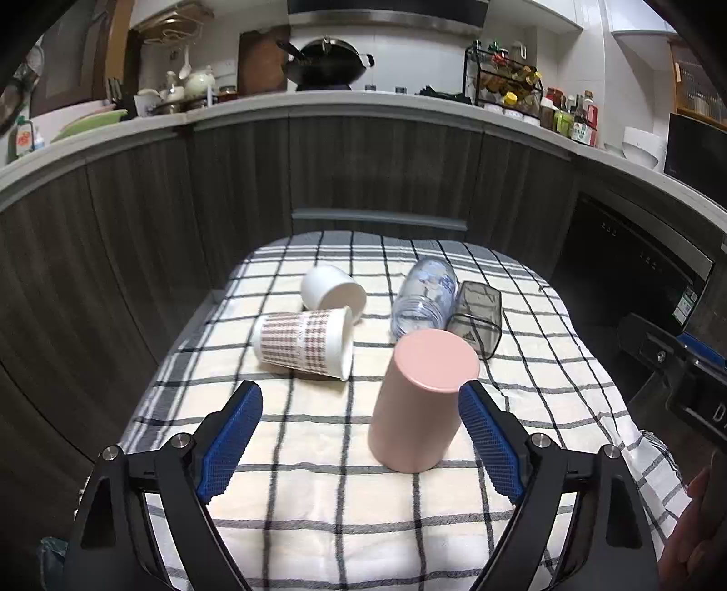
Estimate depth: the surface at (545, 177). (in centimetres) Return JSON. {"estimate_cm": 73}
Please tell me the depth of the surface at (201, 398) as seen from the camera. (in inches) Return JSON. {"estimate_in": 10}
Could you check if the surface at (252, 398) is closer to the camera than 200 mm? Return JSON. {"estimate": true}
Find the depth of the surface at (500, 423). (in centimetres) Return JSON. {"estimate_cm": 8}
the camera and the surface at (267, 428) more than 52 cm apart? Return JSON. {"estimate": false}
